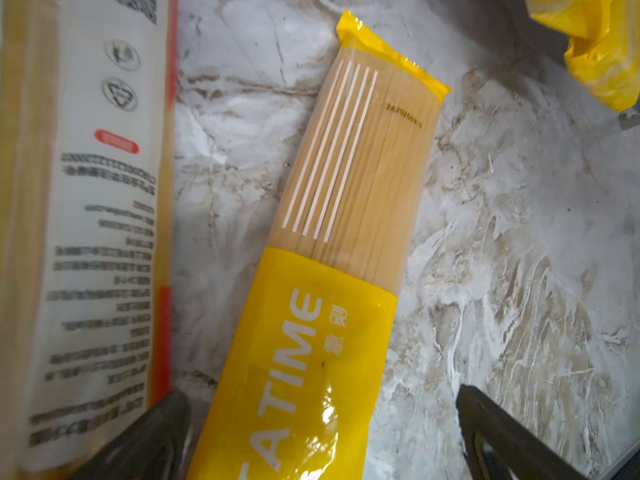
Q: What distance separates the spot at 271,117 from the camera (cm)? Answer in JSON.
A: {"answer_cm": 16.1}
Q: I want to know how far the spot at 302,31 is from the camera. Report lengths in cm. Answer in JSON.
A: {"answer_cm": 18.0}
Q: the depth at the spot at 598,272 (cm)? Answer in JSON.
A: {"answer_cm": 32.7}
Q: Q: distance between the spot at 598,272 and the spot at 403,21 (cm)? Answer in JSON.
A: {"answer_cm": 35.9}
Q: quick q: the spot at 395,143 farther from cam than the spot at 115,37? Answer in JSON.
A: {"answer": true}
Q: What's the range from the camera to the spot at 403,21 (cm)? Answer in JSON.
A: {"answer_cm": 22.6}
